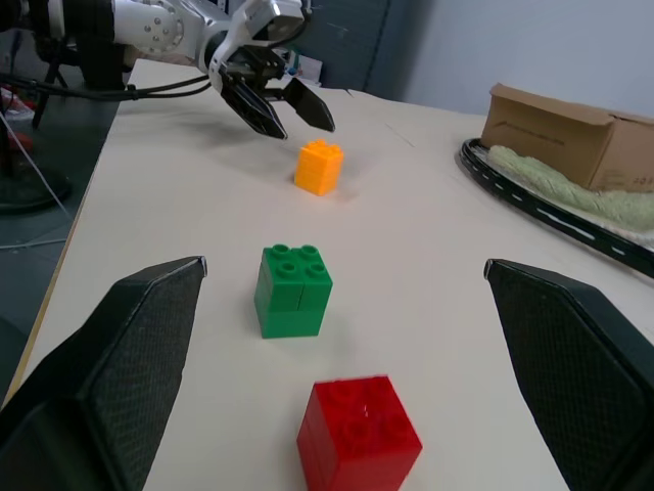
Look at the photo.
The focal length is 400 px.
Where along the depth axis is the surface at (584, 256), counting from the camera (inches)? 15 in
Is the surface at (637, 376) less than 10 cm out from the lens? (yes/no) yes
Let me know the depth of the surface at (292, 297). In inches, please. 8 in
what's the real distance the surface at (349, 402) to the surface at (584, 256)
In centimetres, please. 33 cm
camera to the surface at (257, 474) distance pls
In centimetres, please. 14 cm
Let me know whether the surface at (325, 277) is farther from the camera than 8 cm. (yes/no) yes
